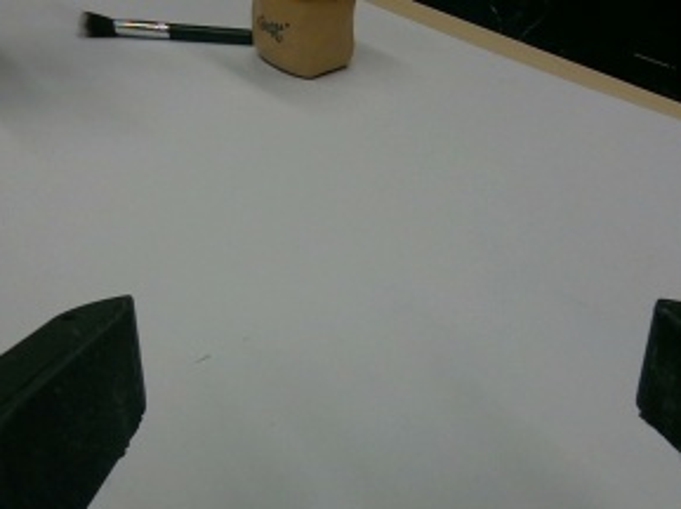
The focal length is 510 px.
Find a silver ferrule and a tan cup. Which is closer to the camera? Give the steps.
Silver ferrule: pixel (133, 29), depth ≈ 43.9 cm
Tan cup: pixel (302, 29), depth ≈ 37.2 cm
Depths: 37.2 < 43.9
Closer: tan cup
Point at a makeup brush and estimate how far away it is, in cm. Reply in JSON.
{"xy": [97, 27], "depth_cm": 43.7}
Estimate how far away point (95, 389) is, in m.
0.075
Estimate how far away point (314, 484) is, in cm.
17.5
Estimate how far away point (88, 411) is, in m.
0.073
